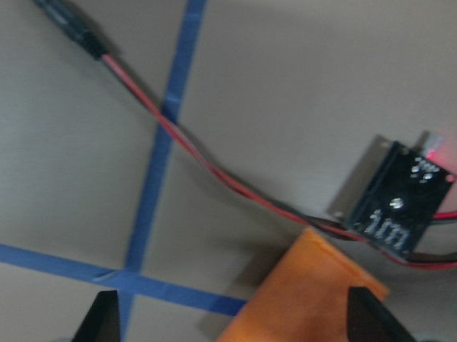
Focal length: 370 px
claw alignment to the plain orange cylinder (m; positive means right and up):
[0.028, -0.008]
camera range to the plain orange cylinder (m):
0.161
